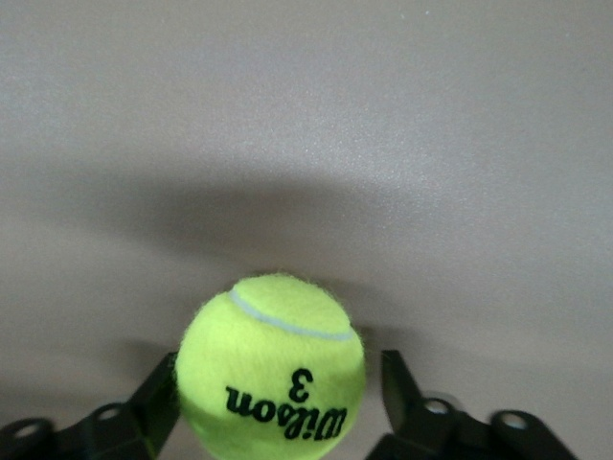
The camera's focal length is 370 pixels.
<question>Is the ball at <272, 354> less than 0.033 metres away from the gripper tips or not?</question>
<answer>no</answer>
